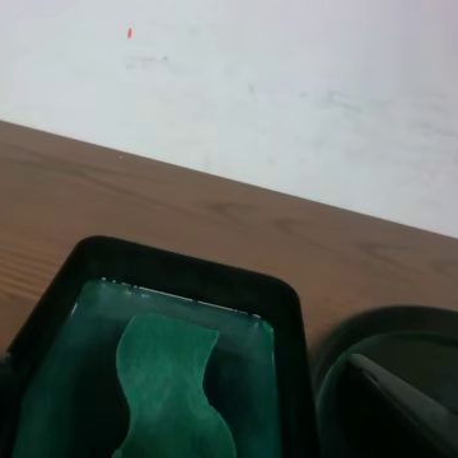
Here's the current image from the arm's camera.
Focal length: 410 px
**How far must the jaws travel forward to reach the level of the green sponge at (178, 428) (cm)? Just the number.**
8.8

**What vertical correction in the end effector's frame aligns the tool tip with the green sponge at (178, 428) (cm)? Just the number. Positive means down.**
13.0

